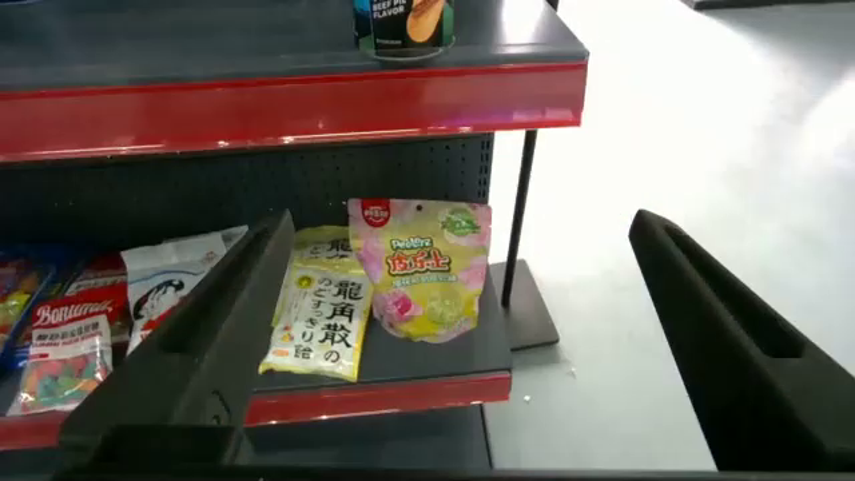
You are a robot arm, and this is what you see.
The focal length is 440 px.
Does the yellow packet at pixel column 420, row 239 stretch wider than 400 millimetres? no
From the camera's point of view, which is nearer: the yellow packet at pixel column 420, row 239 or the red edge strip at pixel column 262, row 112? red edge strip
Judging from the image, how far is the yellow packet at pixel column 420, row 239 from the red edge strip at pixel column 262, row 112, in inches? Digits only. 11.6
